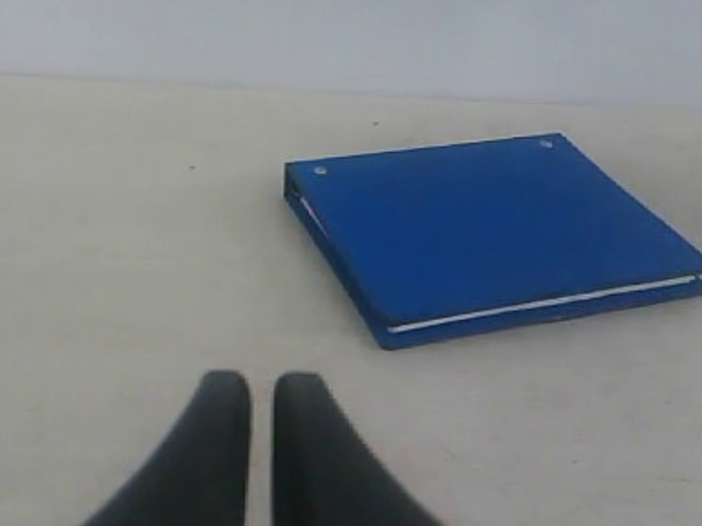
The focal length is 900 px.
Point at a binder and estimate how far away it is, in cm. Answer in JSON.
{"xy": [492, 234], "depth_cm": 48.4}
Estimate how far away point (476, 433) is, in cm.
38.3
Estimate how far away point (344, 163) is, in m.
0.550
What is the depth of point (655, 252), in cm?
47.6
